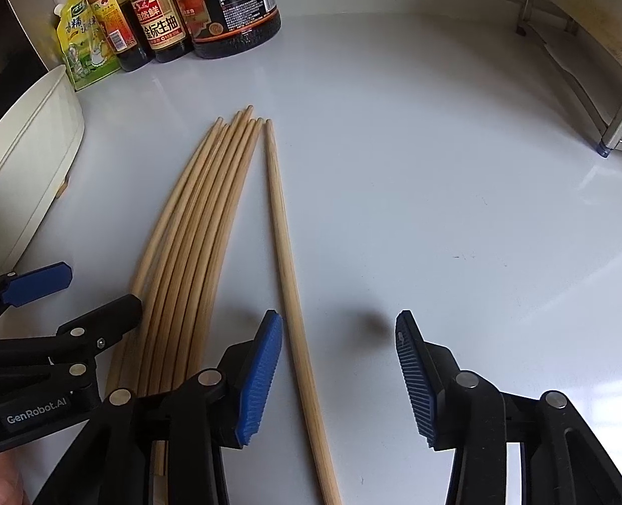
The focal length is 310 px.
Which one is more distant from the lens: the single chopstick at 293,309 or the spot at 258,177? spot at 258,177
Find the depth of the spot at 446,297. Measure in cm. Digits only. 12.7
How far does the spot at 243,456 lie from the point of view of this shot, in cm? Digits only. 11.1
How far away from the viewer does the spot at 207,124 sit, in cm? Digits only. 21.0
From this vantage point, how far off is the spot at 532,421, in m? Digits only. 0.058
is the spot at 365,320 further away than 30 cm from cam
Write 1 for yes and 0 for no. 0
